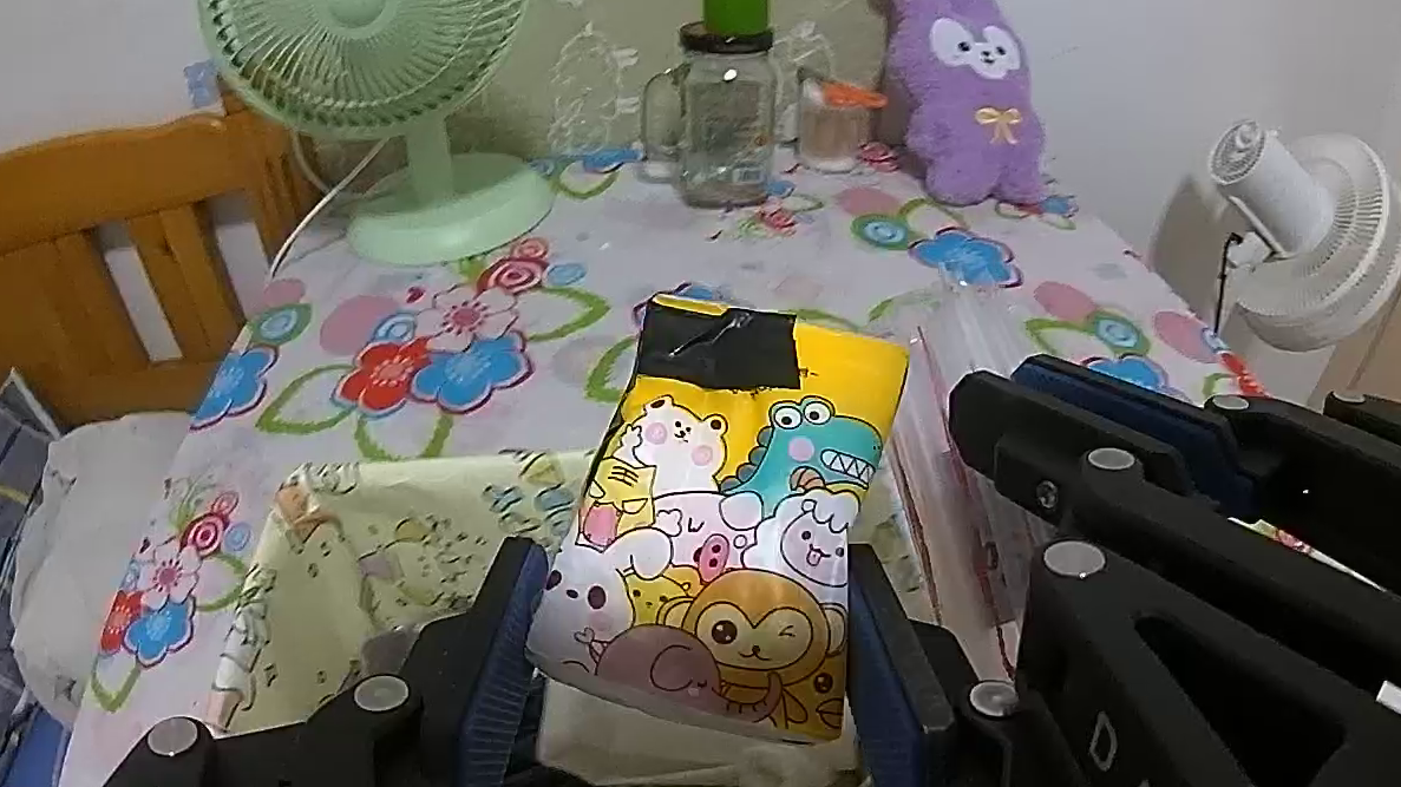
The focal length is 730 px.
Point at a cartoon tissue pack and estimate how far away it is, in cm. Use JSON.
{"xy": [696, 596], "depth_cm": 10.7}
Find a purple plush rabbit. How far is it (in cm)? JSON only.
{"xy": [953, 58], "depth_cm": 55.4}
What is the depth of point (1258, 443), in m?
0.09
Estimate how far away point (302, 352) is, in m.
0.43
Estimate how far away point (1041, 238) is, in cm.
53.9
